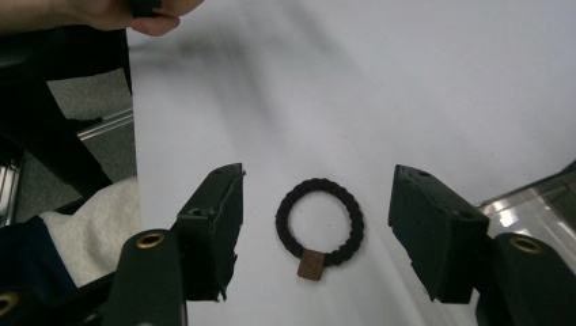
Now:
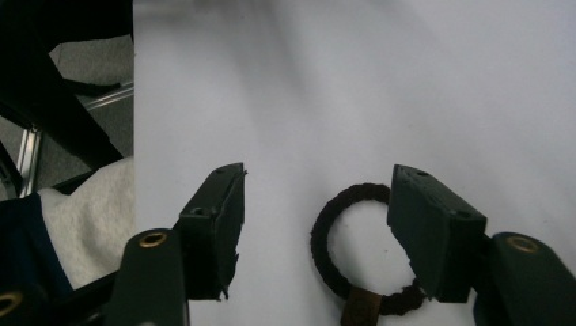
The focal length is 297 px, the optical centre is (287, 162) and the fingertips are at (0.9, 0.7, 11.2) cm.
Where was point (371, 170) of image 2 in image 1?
[318, 169]
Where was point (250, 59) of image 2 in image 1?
[227, 93]
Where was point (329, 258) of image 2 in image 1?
[289, 232]
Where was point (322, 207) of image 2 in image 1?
[283, 198]
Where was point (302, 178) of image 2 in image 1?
[268, 179]
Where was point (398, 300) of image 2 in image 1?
[336, 255]
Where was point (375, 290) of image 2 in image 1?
[321, 250]
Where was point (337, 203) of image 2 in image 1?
[294, 194]
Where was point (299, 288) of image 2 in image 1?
[267, 256]
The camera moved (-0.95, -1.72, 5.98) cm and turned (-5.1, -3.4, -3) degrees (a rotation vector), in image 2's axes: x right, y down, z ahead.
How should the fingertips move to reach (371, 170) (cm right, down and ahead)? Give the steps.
Match in image 1: (318, 169)
Lens distortion: small
Without the rotation = (318, 169) rotated by (5.1, 3.4, 3) degrees = (336, 145)
Shift in x = 336 - 371 = -35 px
Pixels from centre = 336 - 287 = 49 px
Depth = (focal length · move right - pixels from centre · move ahead) / shift = (297 · (-0.95) - 49 · 5.98) / (-35) = (-282.15 - 293.02) / (-35) = -575.17 / (-35) = 16.4 cm
Right of the camera = (x - centre x) · depth / focal length = (371 - 287) · 16.4 / 297 = 4.6 cm
Down from the camera = (y - centre y) · depth / focal length = (170 - 162) · 16.4 / 297 = 0.4 cm
From the fingertips = (right, down, depth) - fingertips = (4.6, 0.4, 16.4) - (0.9, 0.7, 11.2) = (3.7, -0.3, 5.2) cm
Would closing now pinch that exact spot? no
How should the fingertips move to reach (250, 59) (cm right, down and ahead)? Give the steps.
Match in image 1: (227, 93)
Lens distortion: small
Without the rotation = (227, 93) rotated by (5.1, 3.4, 3) degrees = (248, 63)
Shift in y = 63 - 59 = 4 px, too small to triangulate
Depth ≈ 22.3 cm
Right of the camera ≈ -2.8 cm
Down from the camera ≈ -7.9 cm
From the fingertips = (right, down, depth) - fingertips = (-2.8, -7.9, 22.3) - (0.9, 0.7, 11.2) = (-3.7, -8.6, 11.1) cm
Would closing now pinch that exact spot? no
